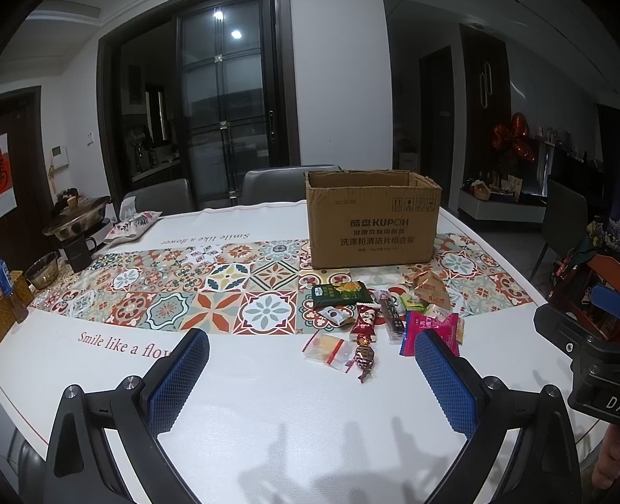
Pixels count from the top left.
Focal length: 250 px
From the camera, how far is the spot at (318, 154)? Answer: 146.8 centimetres
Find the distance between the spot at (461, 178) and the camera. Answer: 227.0 centimetres
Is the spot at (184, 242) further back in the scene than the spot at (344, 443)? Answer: Yep
